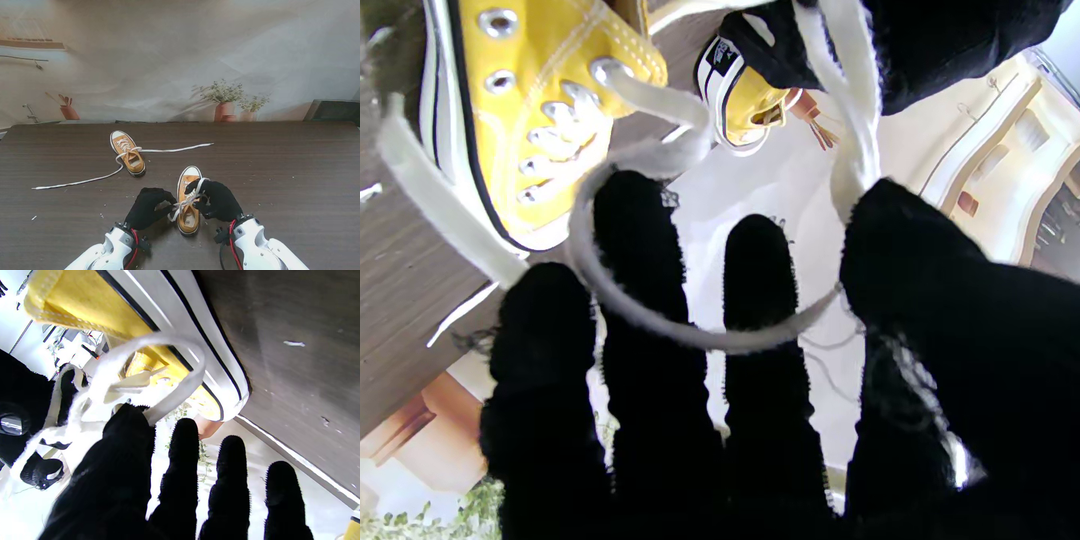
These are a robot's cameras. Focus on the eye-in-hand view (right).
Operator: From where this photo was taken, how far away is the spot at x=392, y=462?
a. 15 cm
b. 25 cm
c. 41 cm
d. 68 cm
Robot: c.
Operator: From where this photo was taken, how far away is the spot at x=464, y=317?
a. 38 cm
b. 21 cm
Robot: a.
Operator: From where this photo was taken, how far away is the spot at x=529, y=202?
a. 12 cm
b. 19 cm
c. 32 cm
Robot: b.
